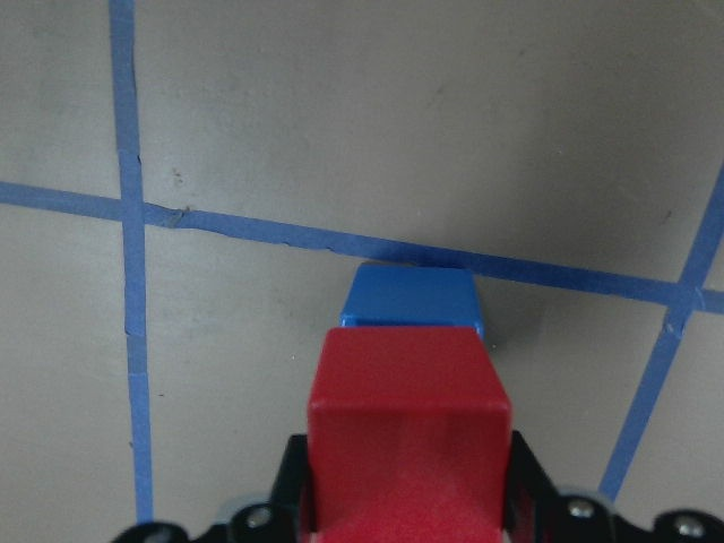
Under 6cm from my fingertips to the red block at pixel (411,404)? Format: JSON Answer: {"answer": true}
